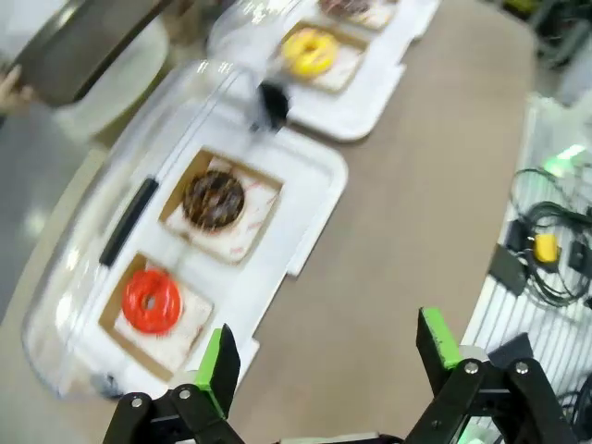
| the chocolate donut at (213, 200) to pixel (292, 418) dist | 12.6 inches. |
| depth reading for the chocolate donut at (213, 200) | 18.2 inches. |
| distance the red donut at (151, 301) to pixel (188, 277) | 2.4 inches. |
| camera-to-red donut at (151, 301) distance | 16.2 inches. |
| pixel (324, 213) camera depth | 18.8 inches. |
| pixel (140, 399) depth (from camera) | 3.5 inches. |
